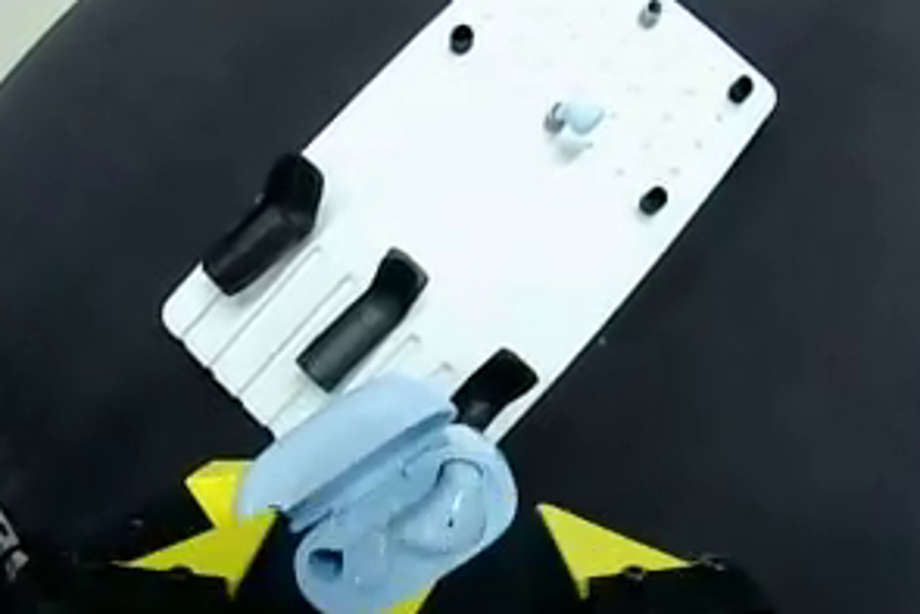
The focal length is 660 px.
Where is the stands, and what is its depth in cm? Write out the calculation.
Location: (375, 297)
Edge pixels: (312, 381), (417, 262)
Span in pixels = sqrt((417 - 312)^2 + (381 - 262)^2) = 159 px
Actual span: about 6.7 cm
Depth = focal length * actual span / span in pixels = 660 * 6.7 / 159 = 27.8 cm
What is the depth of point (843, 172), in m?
0.305
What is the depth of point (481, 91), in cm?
30.8
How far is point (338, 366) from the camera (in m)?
0.274
